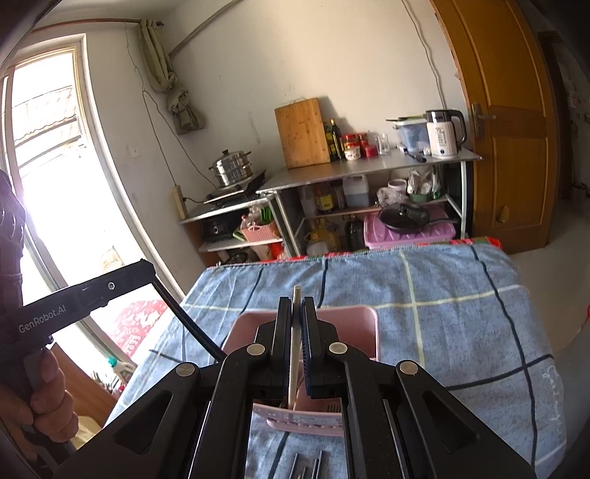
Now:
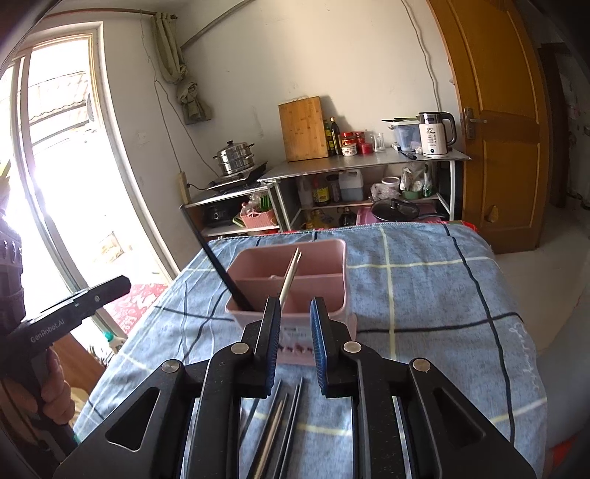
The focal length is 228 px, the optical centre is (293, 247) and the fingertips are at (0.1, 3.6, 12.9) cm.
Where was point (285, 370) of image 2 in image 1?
[301, 441]
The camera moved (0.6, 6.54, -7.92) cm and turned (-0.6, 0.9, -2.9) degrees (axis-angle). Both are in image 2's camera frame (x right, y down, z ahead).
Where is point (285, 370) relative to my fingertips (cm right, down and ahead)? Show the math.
In image 1: (301, 441)
Lens distortion: too large to triangulate
Depth by eye ~ 28.4 cm
Right of the camera ~ -1.1 cm
Down from the camera ~ 17.1 cm
Offset = (right, down, depth) - fingertips = (-1.1, 17.1, 28.4) - (0.1, 3.6, 12.9) = (-1.2, 13.5, 15.5) cm
If I closed now, would that point be between the fingertips? no
